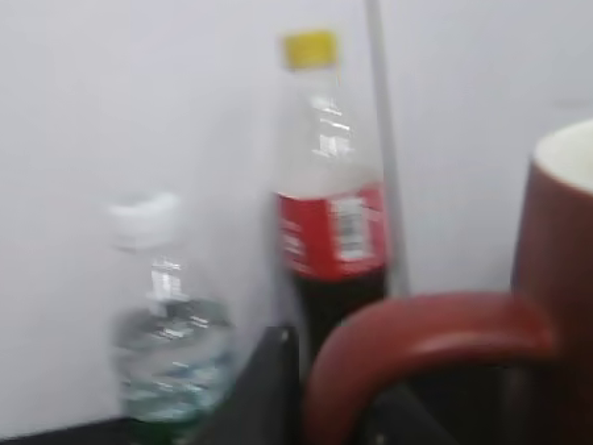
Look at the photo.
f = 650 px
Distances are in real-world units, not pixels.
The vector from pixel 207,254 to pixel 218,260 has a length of 0.3 inches.
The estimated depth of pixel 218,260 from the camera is 17.2 inches.
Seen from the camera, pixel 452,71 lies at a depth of 16.8 inches.
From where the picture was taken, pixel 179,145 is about 16.3 inches away.
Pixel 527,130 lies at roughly 17.4 inches from the camera.
